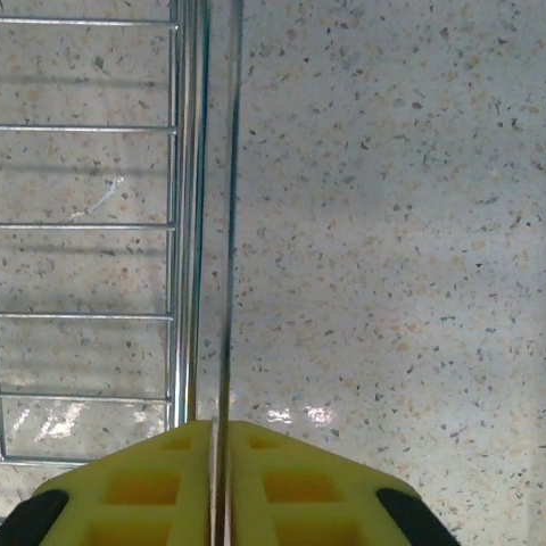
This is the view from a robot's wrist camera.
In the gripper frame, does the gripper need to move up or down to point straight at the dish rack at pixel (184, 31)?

Up

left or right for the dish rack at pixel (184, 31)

Left

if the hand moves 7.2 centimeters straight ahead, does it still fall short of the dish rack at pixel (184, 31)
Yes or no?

Yes

